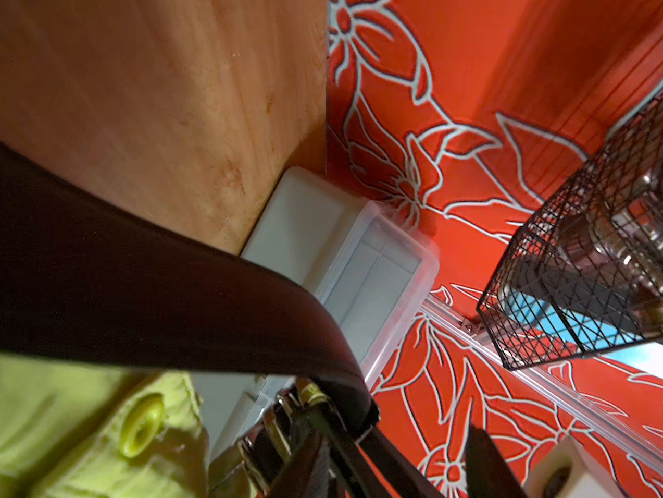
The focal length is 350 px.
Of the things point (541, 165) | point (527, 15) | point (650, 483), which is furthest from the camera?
point (650, 483)

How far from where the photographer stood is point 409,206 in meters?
0.53

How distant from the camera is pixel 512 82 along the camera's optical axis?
0.29 metres

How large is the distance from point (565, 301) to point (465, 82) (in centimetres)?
21.3

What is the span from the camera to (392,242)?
0.40m

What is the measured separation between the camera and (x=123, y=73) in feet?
0.70

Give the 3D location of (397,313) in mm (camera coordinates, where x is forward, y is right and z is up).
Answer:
(399, 79, -70)

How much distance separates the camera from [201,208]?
337 mm

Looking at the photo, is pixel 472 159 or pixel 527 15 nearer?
pixel 527 15

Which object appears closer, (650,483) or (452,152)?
(452,152)

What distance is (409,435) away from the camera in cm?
64.5

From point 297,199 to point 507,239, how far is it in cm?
28.0

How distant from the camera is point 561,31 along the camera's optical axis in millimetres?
243

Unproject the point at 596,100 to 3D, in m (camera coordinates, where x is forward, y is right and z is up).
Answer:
(0.260, 0.221, 0.116)

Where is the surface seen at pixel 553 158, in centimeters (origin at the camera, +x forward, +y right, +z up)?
(31.9, 22.4, 8.6)

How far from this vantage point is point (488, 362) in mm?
692

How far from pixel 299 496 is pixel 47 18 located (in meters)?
0.20

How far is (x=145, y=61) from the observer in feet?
0.71

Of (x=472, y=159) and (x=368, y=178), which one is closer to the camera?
(x=472, y=159)

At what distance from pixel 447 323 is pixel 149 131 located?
622 millimetres

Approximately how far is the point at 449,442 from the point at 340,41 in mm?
646

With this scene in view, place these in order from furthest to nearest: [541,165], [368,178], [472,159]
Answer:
[368,178] > [472,159] > [541,165]

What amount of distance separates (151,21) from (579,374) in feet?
2.44
